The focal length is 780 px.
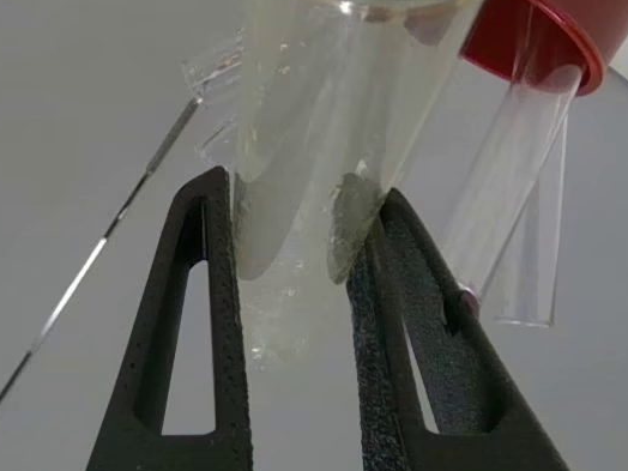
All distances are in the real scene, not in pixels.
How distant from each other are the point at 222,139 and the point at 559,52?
0.681 ft

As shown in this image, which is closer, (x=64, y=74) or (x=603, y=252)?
(x=64, y=74)

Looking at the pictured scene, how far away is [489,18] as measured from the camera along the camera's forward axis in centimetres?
28.4

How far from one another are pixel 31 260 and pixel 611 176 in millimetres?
344

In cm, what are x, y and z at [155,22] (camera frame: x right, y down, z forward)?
(-8.6, -11.5, 40.8)

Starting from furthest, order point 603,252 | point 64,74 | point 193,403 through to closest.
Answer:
point 603,252 → point 193,403 → point 64,74

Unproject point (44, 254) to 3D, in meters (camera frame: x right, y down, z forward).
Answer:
(-0.151, 0.011, 0.419)

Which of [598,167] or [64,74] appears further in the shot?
[598,167]

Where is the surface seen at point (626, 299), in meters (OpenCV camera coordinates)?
(0.190, 0.039, 0.501)

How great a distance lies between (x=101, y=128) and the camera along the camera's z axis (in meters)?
0.41

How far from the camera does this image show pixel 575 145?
0.47m

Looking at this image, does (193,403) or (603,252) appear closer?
(193,403)

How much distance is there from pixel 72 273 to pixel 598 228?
0.31m

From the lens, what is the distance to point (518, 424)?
85mm

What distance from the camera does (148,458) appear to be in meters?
0.08

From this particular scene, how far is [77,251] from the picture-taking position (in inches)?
16.64

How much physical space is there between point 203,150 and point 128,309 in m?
0.10

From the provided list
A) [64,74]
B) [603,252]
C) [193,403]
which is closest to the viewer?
[64,74]

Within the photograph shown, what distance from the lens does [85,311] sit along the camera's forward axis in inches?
16.94

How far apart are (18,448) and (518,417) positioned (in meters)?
0.41

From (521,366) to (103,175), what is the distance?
0.28 m

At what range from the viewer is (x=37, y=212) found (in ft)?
1.36

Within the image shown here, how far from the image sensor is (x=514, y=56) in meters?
0.28
